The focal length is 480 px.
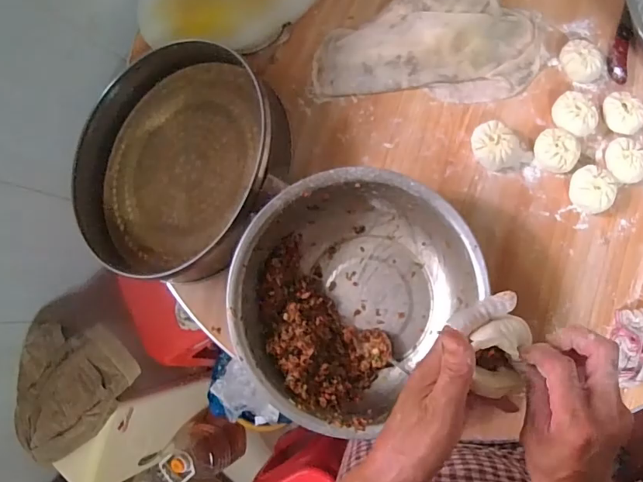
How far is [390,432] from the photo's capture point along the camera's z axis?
1.007 feet

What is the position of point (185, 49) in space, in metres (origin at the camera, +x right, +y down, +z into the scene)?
(-0.252, -0.327, 0.761)

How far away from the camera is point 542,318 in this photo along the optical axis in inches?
23.89

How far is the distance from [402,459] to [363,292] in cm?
39.9

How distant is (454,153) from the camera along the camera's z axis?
667mm

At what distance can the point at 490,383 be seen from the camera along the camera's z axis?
325mm

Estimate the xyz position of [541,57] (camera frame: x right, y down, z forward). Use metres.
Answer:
(0.319, -0.292, 0.641)

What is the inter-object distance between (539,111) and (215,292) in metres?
0.56

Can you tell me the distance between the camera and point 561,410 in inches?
10.60

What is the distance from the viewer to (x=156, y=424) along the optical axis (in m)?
1.10

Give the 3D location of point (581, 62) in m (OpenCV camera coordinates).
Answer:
(0.363, -0.277, 0.595)

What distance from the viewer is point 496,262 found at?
2.076 ft

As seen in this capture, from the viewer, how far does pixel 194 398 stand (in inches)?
48.84

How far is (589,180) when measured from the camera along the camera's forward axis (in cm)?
57.1
